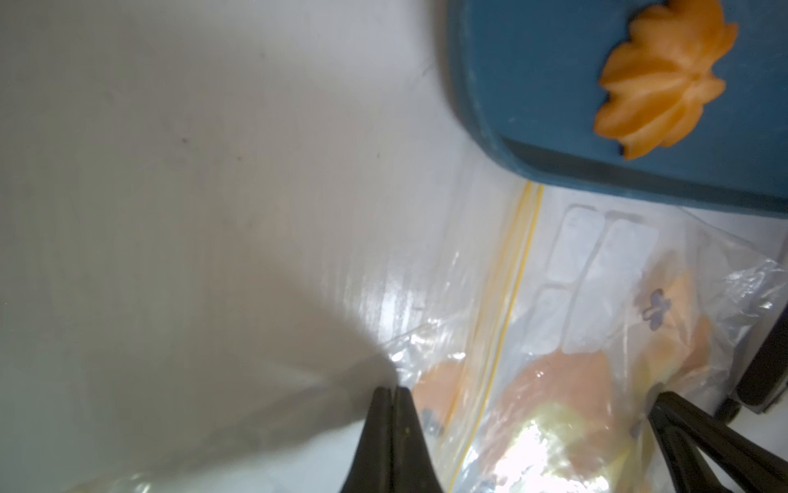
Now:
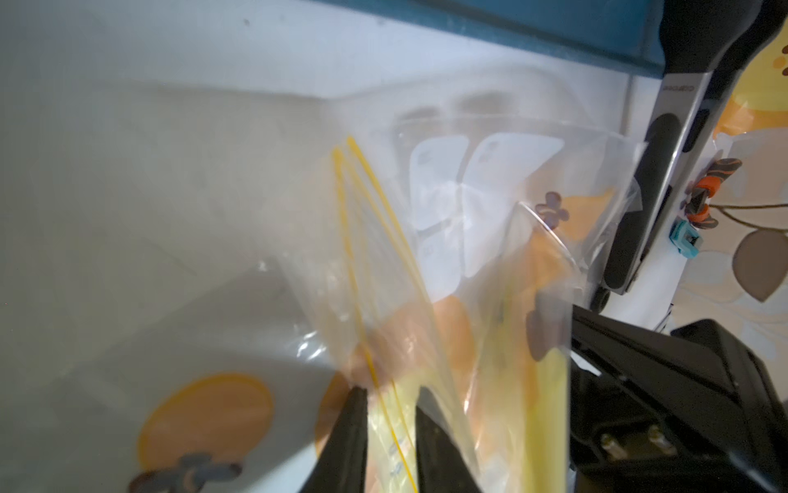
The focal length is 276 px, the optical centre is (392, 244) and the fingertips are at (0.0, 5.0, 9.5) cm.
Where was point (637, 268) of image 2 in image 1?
[781, 392]
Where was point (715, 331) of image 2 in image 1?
out of view
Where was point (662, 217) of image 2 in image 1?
out of view
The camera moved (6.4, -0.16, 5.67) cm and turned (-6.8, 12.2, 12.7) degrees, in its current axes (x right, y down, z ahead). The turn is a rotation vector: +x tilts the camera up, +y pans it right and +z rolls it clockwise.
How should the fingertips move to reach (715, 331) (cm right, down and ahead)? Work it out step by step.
In image 1: out of view, so can't triangulate
Estimated depth ≈ 13.3 cm
Right of the camera ≈ 15.7 cm
Down from the camera ≈ 3.9 cm
From the fingertips = (right, down, depth) − fingertips = (15.7, 3.9, 13.3) − (0.0, 5.0, 9.5) = (15.7, -1.1, 3.8) cm
Is that point where the fingertips would close? no
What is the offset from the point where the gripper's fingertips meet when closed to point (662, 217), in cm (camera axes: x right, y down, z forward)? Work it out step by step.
In image 1: out of view, so can't triangulate
Estimated depth ≈ 19.0 cm
Right of the camera = (x − centre x) × depth ÷ focal length = (662 − 392) × 19.0 ÷ 276 = 18.6 cm
Down from the camera = (y − centre y) × depth ÷ focal length = (217 − 244) × 19.0 ÷ 276 = -1.9 cm
From the fingertips = (right, down, depth) − fingertips = (18.6, -1.9, 19.0) − (0.0, 5.0, 9.5) = (18.6, -6.9, 9.5) cm
Is that point where the fingertips would close? no
